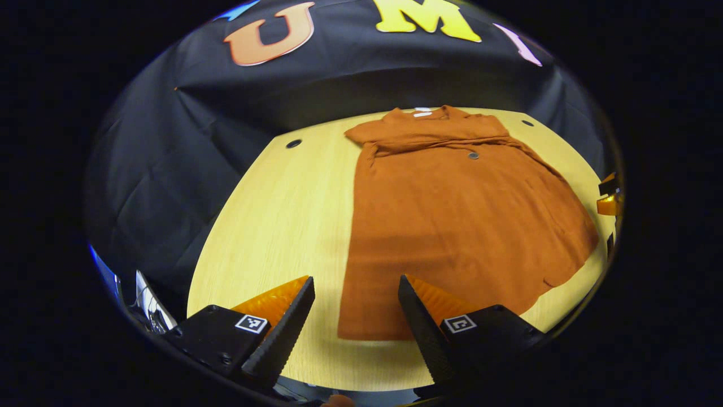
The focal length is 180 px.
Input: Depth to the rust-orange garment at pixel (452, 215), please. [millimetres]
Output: Its depth is about 207mm.
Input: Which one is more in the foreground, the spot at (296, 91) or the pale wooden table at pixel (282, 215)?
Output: The pale wooden table at pixel (282, 215), it seems.
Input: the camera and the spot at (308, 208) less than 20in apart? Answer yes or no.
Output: yes
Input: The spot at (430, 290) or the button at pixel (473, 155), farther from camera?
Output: The button at pixel (473, 155), by depth.
